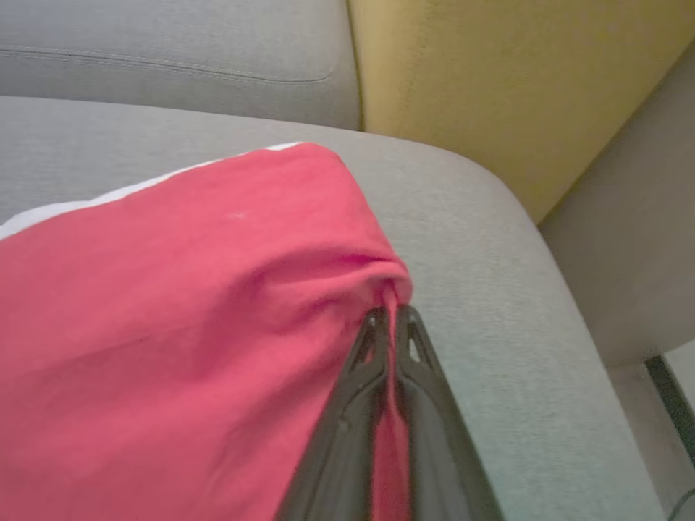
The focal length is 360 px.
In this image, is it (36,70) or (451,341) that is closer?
(451,341)

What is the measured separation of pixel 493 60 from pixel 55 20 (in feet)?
1.448

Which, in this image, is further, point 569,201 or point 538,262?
point 569,201

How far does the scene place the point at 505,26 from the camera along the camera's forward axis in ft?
1.038

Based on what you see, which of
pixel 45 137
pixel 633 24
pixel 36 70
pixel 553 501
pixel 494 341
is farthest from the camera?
pixel 36 70

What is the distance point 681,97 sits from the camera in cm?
36.1

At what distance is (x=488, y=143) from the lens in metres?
0.405

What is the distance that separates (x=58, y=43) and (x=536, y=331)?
517mm

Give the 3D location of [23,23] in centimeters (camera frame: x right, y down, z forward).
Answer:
(-32.3, -23.7, 38.8)

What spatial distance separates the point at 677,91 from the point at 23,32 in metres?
0.690

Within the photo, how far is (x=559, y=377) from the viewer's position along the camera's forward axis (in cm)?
20.4

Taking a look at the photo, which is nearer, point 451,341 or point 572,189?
point 451,341

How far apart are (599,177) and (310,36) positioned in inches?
16.91

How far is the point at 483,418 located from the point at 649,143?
0.429 metres

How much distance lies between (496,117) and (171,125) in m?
0.311

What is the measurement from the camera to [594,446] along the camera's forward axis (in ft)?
0.588

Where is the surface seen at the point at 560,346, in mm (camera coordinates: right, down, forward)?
(143, 57, 221)

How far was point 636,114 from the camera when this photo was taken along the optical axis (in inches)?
16.09

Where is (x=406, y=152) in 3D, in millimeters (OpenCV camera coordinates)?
(55, -100, 335)

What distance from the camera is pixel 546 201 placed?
1.579 feet

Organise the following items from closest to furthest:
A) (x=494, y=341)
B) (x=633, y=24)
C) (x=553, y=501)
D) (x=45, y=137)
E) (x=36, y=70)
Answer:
(x=553, y=501)
(x=494, y=341)
(x=45, y=137)
(x=633, y=24)
(x=36, y=70)

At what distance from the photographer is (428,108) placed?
387 millimetres

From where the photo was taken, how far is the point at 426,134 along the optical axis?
40.6cm
